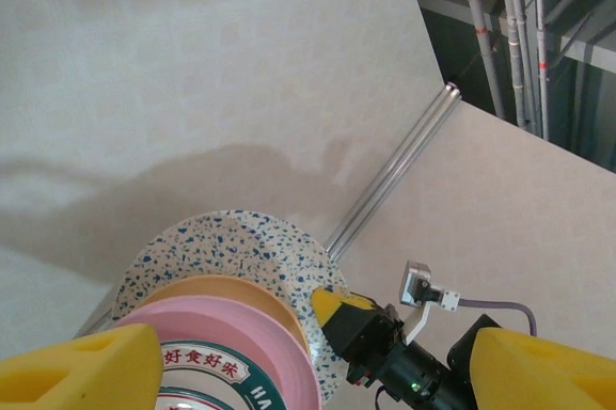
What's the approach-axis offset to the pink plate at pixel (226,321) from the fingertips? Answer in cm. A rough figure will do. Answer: roughly 19cm
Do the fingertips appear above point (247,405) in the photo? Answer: yes
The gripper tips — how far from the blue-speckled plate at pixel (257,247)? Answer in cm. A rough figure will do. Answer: roughly 35cm
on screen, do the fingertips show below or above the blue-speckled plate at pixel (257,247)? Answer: below
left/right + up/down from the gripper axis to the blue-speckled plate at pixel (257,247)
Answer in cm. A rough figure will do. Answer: 6cm left / 17cm down
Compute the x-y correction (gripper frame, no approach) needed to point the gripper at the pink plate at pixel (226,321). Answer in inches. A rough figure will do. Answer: 3in left / 7in down
